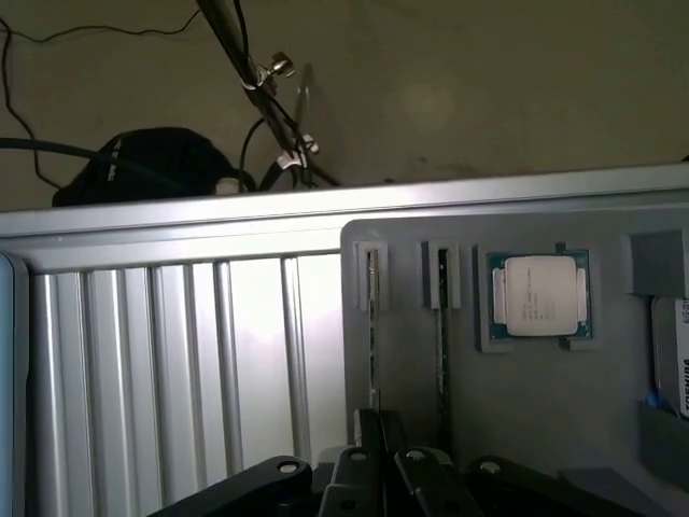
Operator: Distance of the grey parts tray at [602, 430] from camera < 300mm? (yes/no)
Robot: yes
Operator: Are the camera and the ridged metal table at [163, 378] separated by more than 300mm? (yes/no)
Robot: no
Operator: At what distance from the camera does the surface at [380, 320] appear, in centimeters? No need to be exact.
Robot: 23cm
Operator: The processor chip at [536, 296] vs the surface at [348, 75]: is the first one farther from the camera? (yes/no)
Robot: no
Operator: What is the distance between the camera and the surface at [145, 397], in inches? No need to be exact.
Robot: 10in
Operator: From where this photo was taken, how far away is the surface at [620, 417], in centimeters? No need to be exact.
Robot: 23cm
